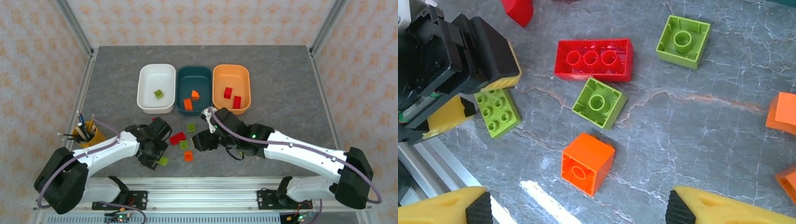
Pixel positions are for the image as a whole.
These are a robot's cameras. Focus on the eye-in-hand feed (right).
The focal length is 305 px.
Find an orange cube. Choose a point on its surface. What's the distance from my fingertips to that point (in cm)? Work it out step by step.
Where the fingertips would meet: pixel (578, 200), depth ~ 9.3 cm
Orange cube: pixel (587, 164), depth ~ 22.5 cm
Ahead = object depth - fingertip depth = 22.5 - 9.3 = 13.2 cm
Right of the fingertips ~ 0.7 cm
Down from the fingertips ~ 2.3 cm
Straight-line distance = sqrt(ahead**2 + right**2 + down**2) = sqrt(13.2**2 + 0.7**2 + 2.3**2) = 13.4 cm
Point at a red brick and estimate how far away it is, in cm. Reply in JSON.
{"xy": [593, 59], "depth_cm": 26.4}
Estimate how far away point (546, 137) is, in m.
0.28
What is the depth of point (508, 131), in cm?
29.3
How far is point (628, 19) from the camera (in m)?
0.28
